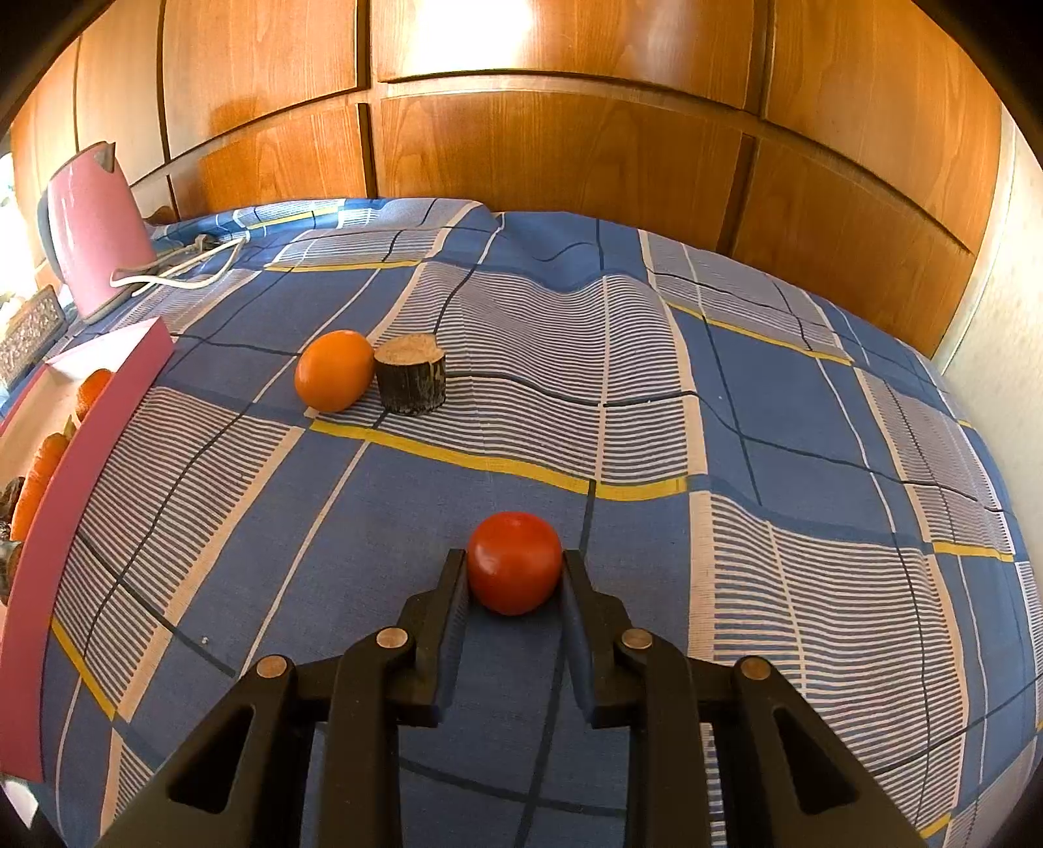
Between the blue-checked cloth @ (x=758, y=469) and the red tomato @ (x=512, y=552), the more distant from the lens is the blue-checked cloth.
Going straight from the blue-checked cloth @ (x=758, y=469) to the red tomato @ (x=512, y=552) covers one hundred twenty-three millimetres.
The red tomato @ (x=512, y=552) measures twenty-seven millimetres across.
